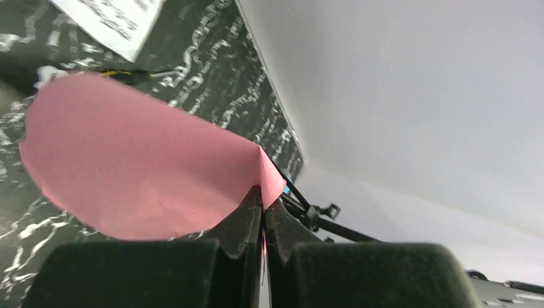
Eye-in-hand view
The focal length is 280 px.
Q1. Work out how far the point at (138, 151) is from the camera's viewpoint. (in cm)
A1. About 18 cm from the camera.

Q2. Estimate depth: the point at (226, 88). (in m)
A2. 0.61 m.

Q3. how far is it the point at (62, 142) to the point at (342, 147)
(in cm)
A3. Around 86 cm.

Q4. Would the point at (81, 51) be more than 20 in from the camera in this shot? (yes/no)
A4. No.

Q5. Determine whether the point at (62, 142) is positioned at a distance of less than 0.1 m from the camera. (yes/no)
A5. No.

